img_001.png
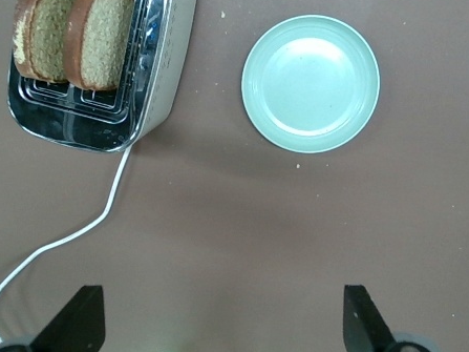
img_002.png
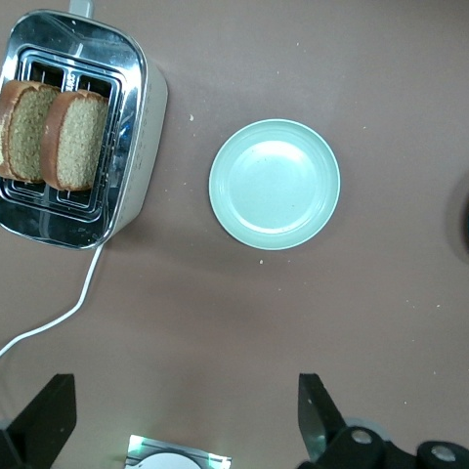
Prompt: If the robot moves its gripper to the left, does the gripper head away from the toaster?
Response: no

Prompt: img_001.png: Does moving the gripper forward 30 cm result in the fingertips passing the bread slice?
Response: yes

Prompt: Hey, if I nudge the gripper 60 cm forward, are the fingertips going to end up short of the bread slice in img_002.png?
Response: no

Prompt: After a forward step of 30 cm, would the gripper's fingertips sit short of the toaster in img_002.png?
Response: no

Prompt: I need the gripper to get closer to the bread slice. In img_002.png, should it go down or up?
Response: up

